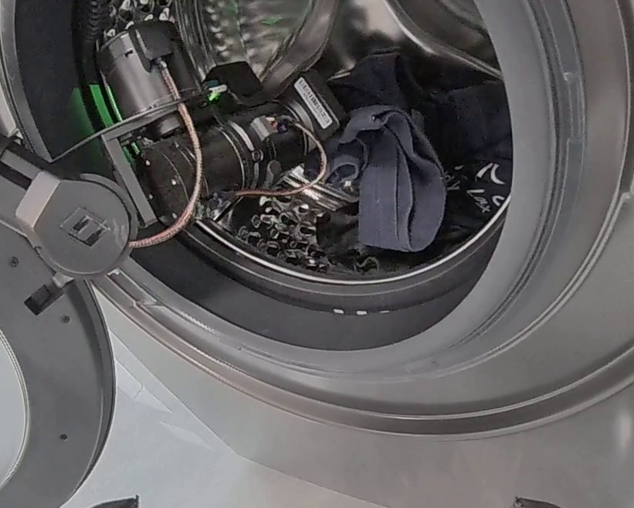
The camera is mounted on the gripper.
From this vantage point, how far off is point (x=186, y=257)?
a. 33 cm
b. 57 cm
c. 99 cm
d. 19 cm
a
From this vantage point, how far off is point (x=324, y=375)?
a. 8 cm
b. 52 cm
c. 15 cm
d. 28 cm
d
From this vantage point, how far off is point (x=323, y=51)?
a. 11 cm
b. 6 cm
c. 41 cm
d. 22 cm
c
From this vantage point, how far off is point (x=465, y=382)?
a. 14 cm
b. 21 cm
b
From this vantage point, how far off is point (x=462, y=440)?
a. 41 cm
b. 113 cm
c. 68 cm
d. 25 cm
d
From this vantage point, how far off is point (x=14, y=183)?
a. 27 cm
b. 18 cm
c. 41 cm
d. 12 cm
b
